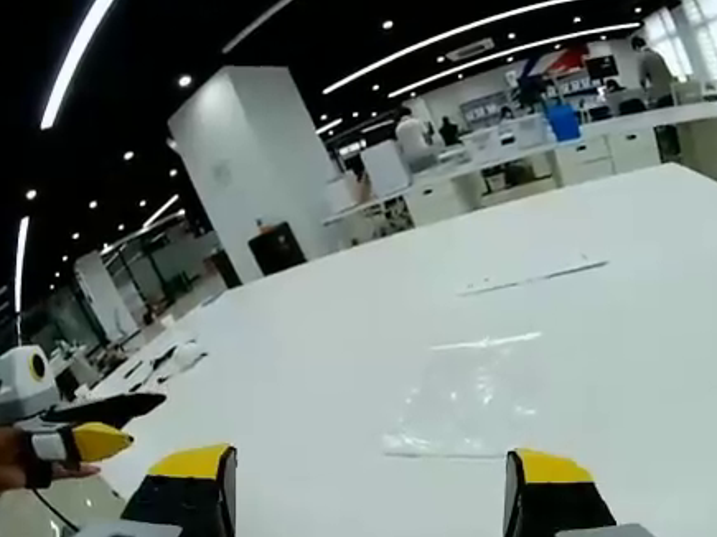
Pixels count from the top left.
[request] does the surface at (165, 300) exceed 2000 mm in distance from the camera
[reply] Yes.
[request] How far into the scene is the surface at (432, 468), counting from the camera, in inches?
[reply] 12.1 in.
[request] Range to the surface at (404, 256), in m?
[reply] 1.036 m.
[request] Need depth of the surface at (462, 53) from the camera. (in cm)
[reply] 500.2 cm.
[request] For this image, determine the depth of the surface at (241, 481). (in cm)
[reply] 38.8 cm.
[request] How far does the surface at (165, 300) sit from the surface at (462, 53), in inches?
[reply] 258.0 in.
